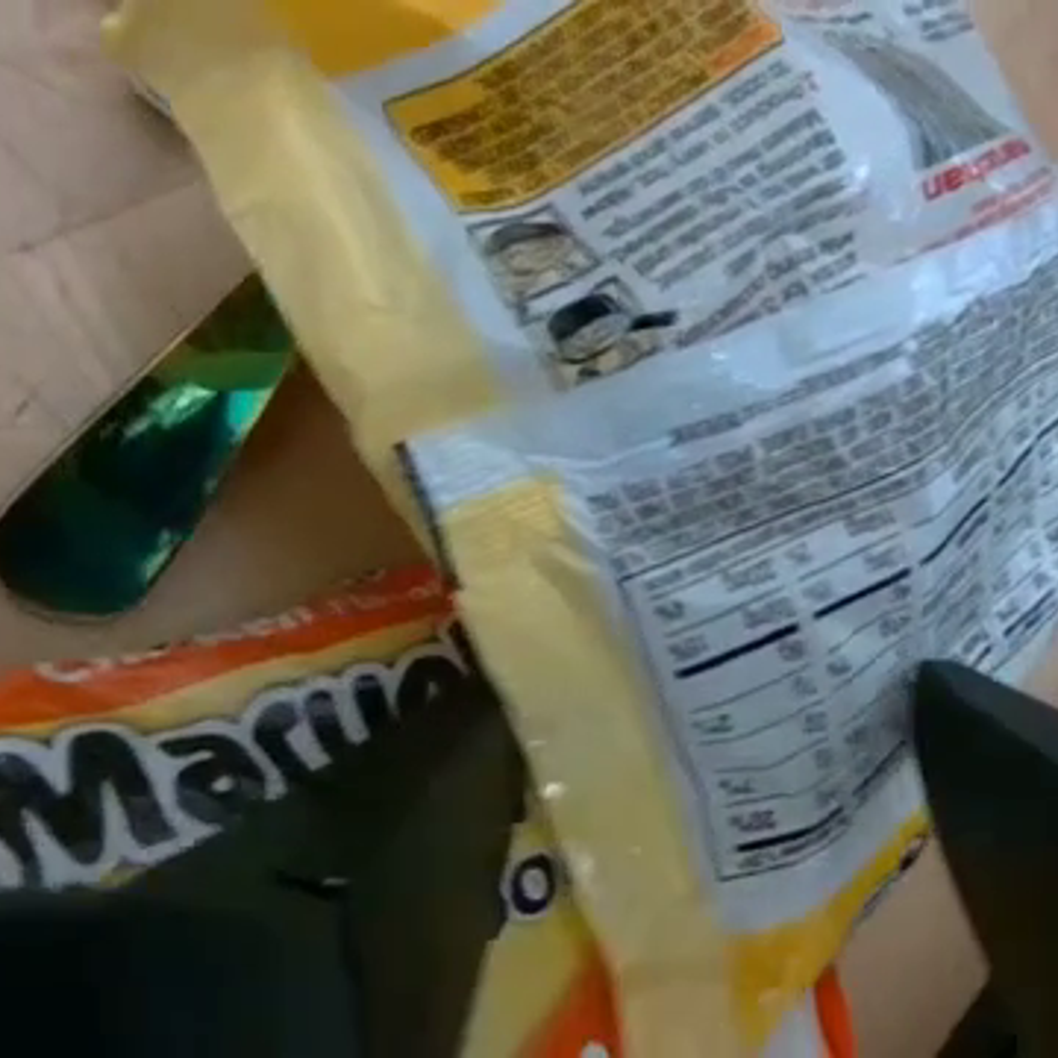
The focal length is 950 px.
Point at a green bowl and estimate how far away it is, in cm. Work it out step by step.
Pixel: (133, 477)
Edges: (108, 409), (206, 507)
Apparent size = sqrt((206 - 108)^2 + (507 - 409)^2) = 139 px
Physical size: about 1.5 cm
Distance from the camera = focal length * physical size / apparent size = 950 * 1.5 / 139 = 10.3 cm
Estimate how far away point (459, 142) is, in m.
0.086
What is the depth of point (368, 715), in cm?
9.8
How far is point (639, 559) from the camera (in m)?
0.088
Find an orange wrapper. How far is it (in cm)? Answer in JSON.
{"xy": [63, 768], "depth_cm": 8.2}
